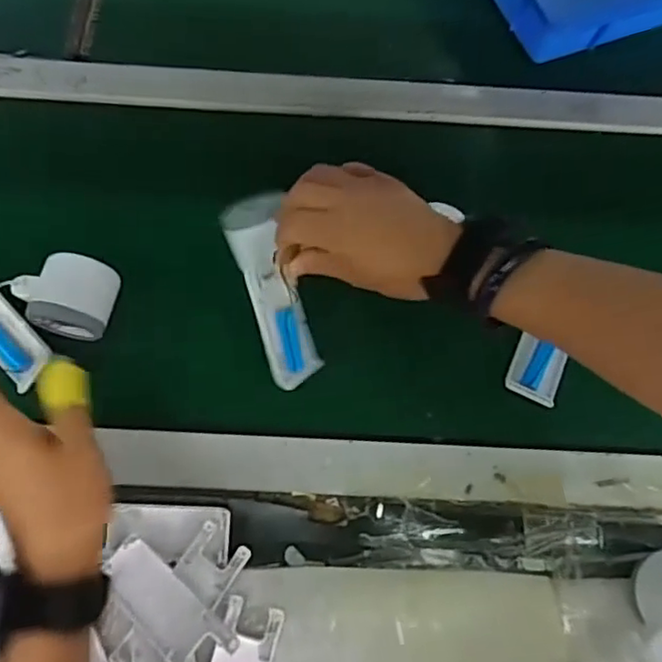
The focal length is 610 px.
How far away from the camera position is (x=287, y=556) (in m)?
0.45

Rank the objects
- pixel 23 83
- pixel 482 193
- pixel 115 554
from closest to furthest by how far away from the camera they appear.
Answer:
pixel 115 554 < pixel 23 83 < pixel 482 193

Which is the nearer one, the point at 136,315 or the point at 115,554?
the point at 115,554

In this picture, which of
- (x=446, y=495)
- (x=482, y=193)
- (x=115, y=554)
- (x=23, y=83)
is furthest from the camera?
(x=482, y=193)

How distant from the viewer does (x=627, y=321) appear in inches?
13.40

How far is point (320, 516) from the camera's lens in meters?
0.46

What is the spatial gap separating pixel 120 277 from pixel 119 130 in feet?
0.63

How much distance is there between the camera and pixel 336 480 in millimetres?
471

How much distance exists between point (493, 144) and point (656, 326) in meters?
0.37

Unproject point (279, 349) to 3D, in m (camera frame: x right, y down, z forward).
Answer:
(-0.040, 0.013, 0.466)

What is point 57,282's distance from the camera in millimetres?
470

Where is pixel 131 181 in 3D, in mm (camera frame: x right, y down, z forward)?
(-203, -153, 602)

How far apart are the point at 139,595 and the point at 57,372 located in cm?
17.0

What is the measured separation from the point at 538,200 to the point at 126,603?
0.52 metres

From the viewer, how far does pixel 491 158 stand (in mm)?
650

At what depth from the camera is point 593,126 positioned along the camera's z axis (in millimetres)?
566

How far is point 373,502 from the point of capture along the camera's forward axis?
468 millimetres

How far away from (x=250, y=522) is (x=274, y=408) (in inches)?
3.40

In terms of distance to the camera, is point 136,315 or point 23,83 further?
point 23,83

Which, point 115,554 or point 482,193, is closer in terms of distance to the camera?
point 115,554

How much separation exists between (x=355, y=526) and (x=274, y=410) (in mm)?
106

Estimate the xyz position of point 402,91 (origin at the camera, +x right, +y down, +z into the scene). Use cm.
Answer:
(7.3, -25.1, 61.9)

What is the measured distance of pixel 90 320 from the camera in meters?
0.47
